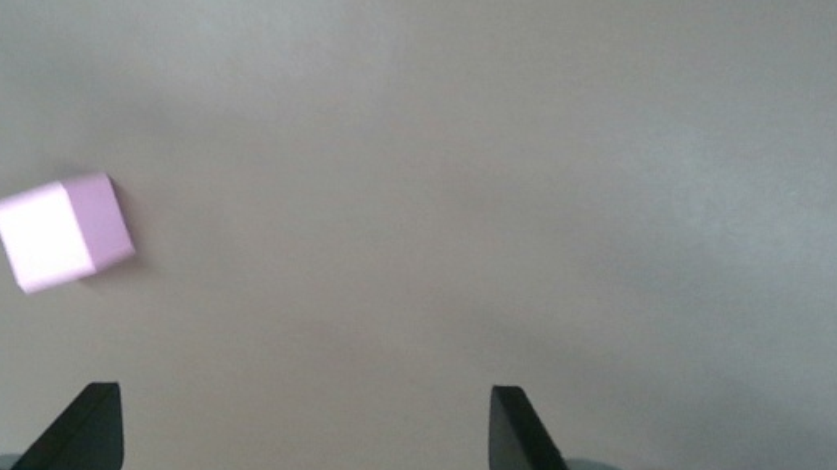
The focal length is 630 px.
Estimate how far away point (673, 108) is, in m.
0.41
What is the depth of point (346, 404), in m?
0.48
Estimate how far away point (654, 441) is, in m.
0.45
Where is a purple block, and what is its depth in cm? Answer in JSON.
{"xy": [61, 227], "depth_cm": 42.7}
